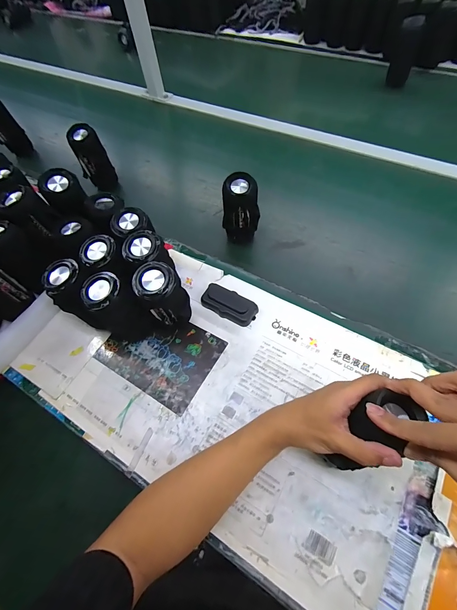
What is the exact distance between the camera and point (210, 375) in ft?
1.585

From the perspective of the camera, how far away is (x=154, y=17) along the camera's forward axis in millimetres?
1195

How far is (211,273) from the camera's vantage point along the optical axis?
0.577 meters

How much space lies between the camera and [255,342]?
1.663 ft

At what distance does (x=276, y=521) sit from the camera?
38.0cm

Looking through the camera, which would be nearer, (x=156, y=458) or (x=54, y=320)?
(x=156, y=458)

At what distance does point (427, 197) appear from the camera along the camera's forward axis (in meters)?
0.709

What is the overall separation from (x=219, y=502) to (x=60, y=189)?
0.557m

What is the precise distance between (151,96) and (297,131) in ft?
1.835

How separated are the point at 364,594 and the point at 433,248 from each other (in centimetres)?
73.1

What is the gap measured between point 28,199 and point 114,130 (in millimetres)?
729

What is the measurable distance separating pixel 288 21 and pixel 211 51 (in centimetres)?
34.6

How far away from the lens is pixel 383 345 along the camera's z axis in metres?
0.486

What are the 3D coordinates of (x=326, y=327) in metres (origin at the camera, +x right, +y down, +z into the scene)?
(0.176, 0.041, 0.508)

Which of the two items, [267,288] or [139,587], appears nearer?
[139,587]

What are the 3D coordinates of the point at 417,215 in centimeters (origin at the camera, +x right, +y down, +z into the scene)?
(48.5, -22.9, 72.7)

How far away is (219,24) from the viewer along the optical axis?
1.258 meters

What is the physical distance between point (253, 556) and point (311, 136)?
0.918 m

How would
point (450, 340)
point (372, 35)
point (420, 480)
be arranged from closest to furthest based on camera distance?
point (420, 480) → point (450, 340) → point (372, 35)

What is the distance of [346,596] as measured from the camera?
33.8 centimetres

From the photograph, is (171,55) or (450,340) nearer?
(450,340)

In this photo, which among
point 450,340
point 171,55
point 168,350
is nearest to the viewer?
point 168,350

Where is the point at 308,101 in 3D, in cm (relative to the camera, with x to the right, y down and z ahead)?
(32.4, -82.6, 115.5)
